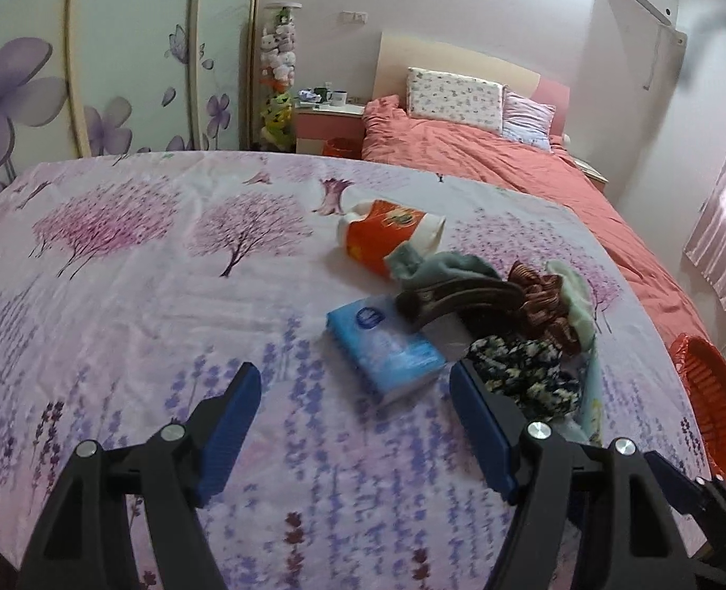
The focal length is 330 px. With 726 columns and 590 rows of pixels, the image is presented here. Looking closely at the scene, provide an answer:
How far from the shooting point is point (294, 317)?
236 millimetres

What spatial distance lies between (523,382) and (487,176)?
4.226 feet

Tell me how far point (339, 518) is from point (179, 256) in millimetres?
251

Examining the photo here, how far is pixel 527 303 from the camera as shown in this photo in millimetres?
240

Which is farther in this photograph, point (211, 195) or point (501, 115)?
point (501, 115)

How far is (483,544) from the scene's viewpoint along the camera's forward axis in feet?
0.442

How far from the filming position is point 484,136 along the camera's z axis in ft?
5.668

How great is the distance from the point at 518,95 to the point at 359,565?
255.7 cm

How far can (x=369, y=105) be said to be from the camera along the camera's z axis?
175.0 cm

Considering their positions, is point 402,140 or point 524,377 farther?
point 402,140

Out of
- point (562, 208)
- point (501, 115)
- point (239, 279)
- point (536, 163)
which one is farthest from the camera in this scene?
point (501, 115)

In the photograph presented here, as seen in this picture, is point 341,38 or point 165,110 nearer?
point 165,110

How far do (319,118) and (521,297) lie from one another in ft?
6.346

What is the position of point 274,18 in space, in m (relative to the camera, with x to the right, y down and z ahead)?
(-0.560, -1.775, 1.460)

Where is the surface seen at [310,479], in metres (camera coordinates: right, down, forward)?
(-0.028, 0.101, 0.156)

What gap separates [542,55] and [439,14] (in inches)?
33.09

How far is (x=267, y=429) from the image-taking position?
0.173 m

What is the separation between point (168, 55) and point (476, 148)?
1.579 m

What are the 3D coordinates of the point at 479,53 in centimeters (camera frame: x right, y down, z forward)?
(81.3, -165.0, 166.3)

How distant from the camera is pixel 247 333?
21.9cm

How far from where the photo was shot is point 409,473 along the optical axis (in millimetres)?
165

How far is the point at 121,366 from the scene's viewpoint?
0.177m

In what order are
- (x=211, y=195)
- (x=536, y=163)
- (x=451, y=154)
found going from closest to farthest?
(x=211, y=195), (x=451, y=154), (x=536, y=163)
